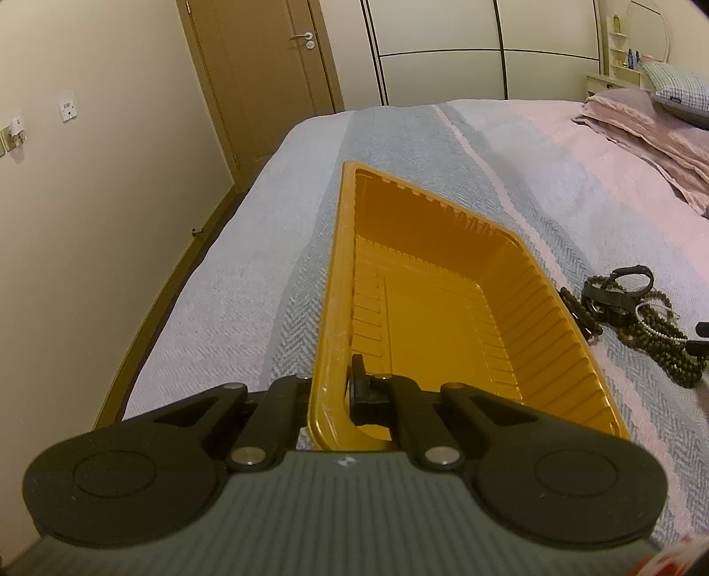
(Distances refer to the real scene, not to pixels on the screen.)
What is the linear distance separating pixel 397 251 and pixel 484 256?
9.5 cm

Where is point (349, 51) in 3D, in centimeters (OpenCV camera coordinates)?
(1.1, -150.6, 176.1)

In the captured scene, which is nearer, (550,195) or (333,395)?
(333,395)

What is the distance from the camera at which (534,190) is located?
511mm

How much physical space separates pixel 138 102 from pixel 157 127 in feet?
0.663

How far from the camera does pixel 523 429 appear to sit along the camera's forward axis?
6.2 cm

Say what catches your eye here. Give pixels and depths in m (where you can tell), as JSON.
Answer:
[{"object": "folded pink blanket", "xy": [643, 129]}, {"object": "checked green pillow", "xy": [678, 89]}, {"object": "metal handle", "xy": [306, 35], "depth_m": 1.682}]

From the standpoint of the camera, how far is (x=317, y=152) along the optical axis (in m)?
0.822

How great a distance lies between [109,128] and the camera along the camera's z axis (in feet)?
3.562

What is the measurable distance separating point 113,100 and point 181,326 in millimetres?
1456

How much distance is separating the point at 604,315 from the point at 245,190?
2470 millimetres

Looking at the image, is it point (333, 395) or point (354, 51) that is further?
point (354, 51)

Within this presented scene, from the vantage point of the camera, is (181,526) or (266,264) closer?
(181,526)

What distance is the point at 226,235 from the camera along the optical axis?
0.560 m

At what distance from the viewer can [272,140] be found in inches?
84.74

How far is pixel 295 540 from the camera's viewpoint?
0.040m

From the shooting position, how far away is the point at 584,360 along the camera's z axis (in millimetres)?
183

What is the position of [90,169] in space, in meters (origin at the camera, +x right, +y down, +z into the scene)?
(-1.072, -0.481, 1.005)
